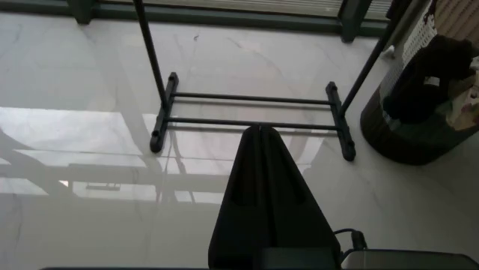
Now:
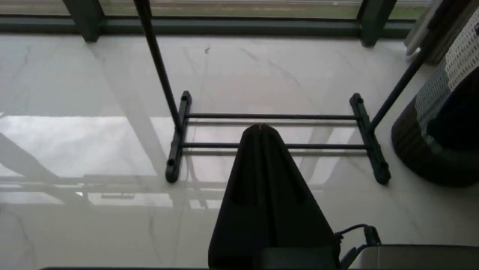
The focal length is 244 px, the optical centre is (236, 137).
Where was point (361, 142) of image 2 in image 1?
[333, 124]
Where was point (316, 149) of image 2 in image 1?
[292, 128]
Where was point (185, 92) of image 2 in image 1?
[173, 73]
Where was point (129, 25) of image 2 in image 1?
[121, 10]
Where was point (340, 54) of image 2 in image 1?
[321, 48]
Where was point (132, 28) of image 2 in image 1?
[124, 13]
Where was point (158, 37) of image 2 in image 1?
[149, 23]
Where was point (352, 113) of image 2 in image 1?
[326, 99]
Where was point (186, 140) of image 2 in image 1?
[171, 115]
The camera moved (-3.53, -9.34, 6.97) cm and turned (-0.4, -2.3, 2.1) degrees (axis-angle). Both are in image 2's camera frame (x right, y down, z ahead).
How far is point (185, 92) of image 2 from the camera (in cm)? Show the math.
In image 1: (173, 73)
Lens distortion: small
With the camera's turn undone = (173, 73) rotated by (0.4, 2.3, -2.1) degrees = (181, 74)
Parallax in y = 74 − 92 = -18 px
Pixels from centre = 74 − 137 = -63 px
Depth = (focal length × move down − pixels from centre × move ahead) ÷ parallax = (244 × (-9.34) − (-63) × 6.97) ÷ (-18) = (-2278.96 − (-439.11)) ÷ (-18) = -1839.85 ÷ (-18) = 102.2 cm
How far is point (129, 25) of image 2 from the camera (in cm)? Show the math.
In image 1: (121, 10)
Lens distortion: small
With the camera's turn undone = (121, 10) rotated by (0.4, 2.3, -2.1) degrees = (128, 14)
Parallax in y = 14 − 25 = -11 px
Pixels from centre = 14 − 137 = -123 px
Depth = (focal length × move down − pixels from centre × move ahead) ÷ parallax = (244 × (-9.34) − (-123) × 6.97) ÷ (-11) = (-2278.96 − (-857.31)) ÷ (-11) = -1421.65 ÷ (-11) = 129.2 cm
